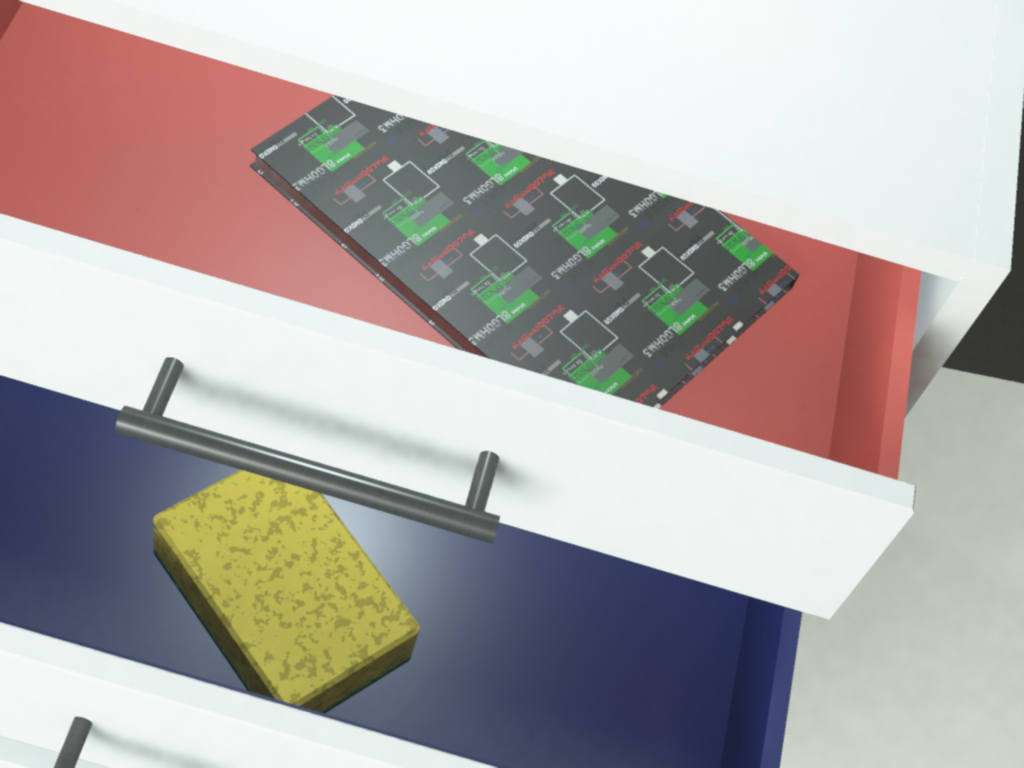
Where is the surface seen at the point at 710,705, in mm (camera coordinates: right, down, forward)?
(92, 149, 767)

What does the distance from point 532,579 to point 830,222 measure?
0.238 metres

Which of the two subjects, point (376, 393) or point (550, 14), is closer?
point (376, 393)

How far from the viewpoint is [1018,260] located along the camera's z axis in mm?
2485

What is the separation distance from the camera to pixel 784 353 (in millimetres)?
744

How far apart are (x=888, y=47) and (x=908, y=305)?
0.116 meters

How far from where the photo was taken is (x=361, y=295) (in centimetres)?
72.0

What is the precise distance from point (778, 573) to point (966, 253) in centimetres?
14.6

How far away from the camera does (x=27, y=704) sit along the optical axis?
665mm

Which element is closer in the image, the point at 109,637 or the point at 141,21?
the point at 141,21

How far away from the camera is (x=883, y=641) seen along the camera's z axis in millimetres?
1208

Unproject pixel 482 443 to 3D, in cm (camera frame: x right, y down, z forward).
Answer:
(-1.1, 2.3, 62.8)

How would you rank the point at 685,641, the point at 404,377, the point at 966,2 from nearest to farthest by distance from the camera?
the point at 404,377
the point at 966,2
the point at 685,641

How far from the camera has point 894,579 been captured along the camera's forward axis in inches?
48.73

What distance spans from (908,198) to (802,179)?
44 mm

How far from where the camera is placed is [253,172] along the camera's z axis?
747mm

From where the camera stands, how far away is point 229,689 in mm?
635
